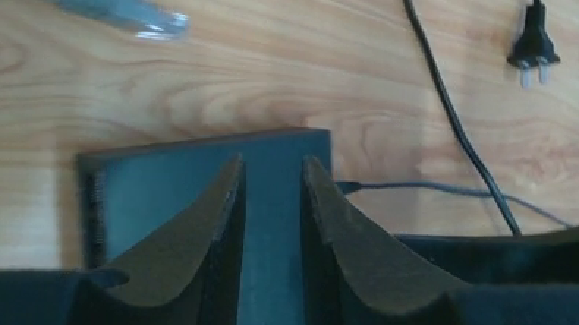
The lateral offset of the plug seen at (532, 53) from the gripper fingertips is 0.162 m to the right.
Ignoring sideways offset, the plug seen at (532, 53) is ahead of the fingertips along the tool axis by 0.174 m.
